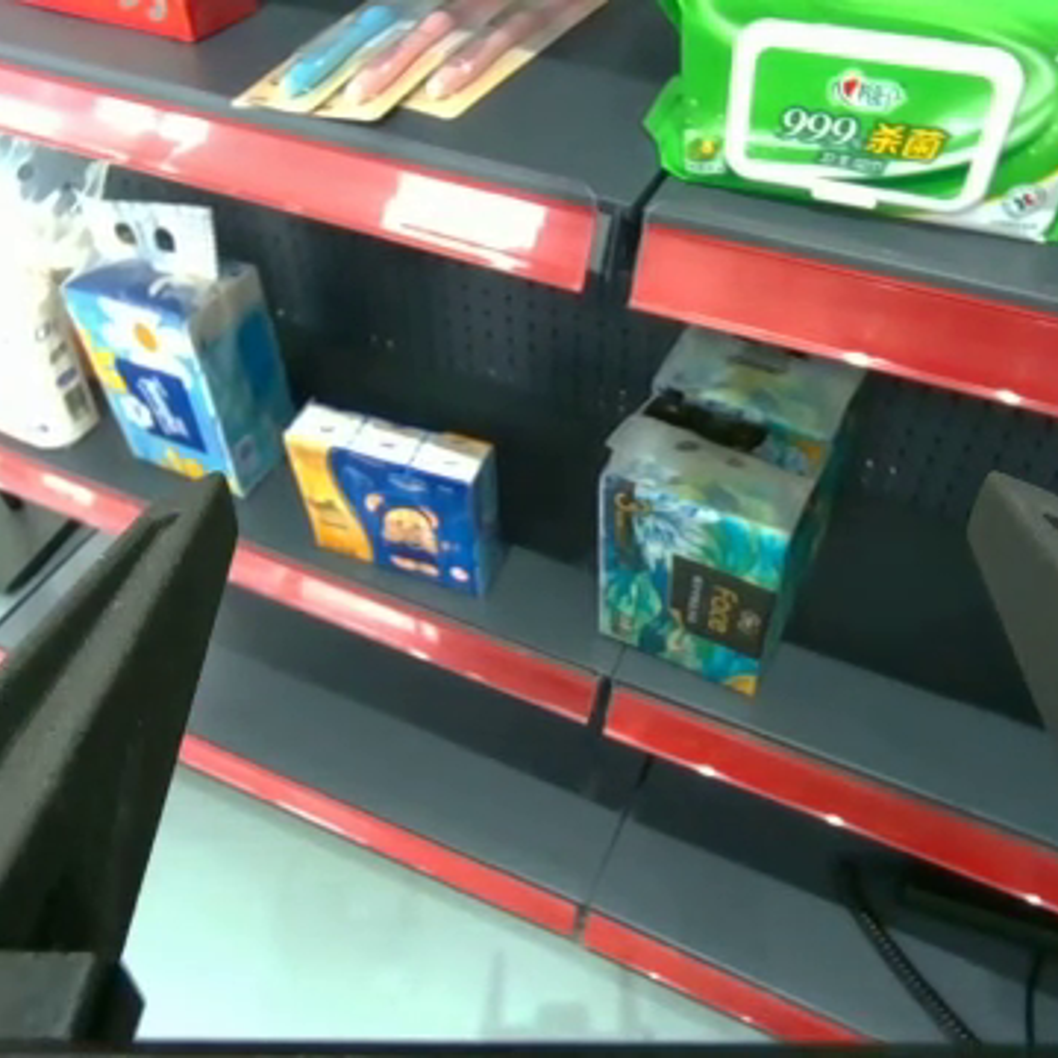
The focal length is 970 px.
As the crow flies, the dark teal box located at [730, 515] to the small blue box located at [392, 486] is 25.7 cm.
Looking at the dark teal box located at [730, 515] and the small blue box located at [392, 486], the camera sits closer to the dark teal box.
The physical width of the small blue box located at [392, 486] comes out to 16.3 cm.
